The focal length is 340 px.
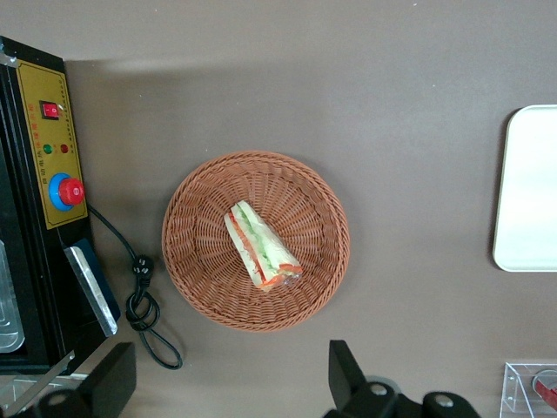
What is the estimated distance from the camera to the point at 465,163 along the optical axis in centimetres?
53.5

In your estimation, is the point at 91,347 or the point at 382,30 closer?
the point at 382,30

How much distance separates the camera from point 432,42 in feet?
1.653

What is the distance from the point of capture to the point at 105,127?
1.827ft

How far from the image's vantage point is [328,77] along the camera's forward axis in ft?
1.712

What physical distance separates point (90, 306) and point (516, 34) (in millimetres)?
784

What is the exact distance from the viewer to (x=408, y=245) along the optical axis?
1.859ft

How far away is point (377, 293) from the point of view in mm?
587

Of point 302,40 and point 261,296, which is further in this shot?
point 261,296

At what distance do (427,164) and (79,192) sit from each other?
55.8cm

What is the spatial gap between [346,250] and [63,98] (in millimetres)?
500

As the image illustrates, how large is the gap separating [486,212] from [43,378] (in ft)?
2.320

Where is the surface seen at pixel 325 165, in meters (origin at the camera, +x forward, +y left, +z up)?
(0.549, -0.073, 0.078)

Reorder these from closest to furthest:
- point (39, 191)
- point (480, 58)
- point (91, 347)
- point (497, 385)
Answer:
1. point (39, 191)
2. point (480, 58)
3. point (91, 347)
4. point (497, 385)

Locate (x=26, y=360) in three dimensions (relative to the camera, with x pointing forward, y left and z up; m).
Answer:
(0.497, 0.376, -0.218)

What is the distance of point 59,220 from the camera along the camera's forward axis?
1.645ft

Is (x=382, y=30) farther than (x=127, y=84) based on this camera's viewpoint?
No

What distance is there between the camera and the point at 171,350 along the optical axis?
63.3 cm

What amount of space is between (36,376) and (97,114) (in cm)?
41.9

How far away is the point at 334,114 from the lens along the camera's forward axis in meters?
0.532

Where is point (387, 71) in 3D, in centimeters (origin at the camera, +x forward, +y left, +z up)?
(51.5, -16.4, 21.7)

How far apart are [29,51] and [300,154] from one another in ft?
1.335

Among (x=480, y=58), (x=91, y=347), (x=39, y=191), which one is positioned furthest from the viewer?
(x=91, y=347)
